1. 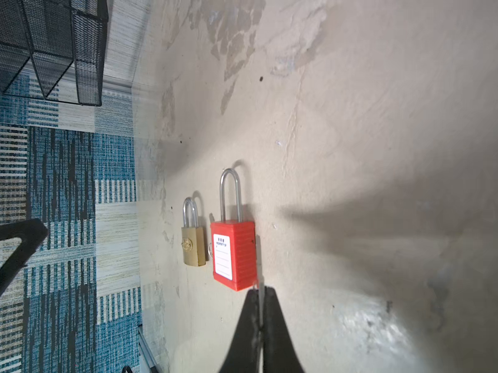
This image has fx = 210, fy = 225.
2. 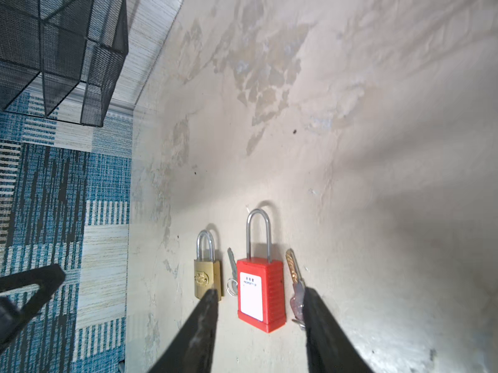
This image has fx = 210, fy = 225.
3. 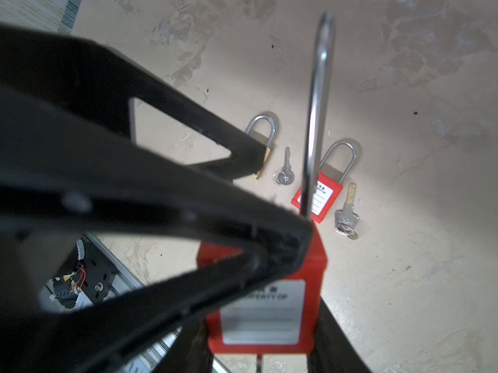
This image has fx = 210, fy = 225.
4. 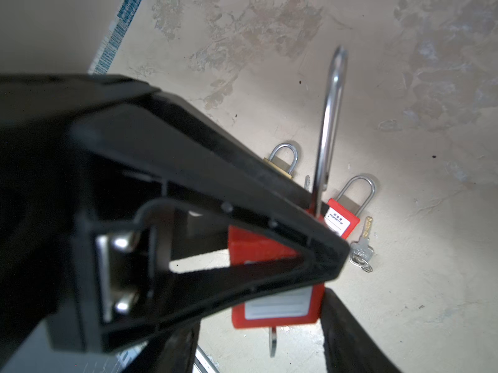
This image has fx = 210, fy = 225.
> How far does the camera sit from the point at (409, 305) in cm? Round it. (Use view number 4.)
21 centimeters
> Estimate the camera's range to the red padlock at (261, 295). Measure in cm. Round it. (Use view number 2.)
16 centimeters
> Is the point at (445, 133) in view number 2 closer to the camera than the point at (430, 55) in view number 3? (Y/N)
Y
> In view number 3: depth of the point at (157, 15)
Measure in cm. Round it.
35 centimeters
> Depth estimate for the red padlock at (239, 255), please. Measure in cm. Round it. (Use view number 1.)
16 centimeters
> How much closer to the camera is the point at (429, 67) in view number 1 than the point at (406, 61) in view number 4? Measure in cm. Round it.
16 centimeters
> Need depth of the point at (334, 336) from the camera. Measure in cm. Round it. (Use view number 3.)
7 centimeters
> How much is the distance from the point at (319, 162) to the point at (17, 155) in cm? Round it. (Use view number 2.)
79 centimeters
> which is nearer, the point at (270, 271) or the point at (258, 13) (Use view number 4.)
The point at (270, 271)
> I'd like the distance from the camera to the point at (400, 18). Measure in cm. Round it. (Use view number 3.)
21 centimeters
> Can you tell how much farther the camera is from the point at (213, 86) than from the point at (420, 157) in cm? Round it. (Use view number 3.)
10 centimeters
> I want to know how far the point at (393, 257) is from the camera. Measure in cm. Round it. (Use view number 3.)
21 centimeters
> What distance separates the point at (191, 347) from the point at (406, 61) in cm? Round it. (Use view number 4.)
33 centimeters
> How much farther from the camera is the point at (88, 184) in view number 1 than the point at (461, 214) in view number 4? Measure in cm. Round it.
46 centimeters
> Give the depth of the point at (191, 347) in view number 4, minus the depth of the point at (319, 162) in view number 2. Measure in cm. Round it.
-7 centimeters
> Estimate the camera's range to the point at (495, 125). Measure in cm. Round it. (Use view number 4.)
20 centimeters
